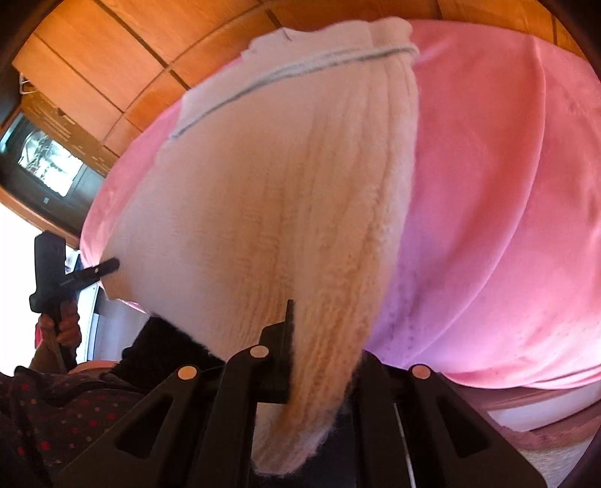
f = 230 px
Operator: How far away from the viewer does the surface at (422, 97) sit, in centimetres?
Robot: Approximately 15.6 cm.
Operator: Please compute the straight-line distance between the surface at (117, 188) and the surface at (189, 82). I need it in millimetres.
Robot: Approximately 420 mm.
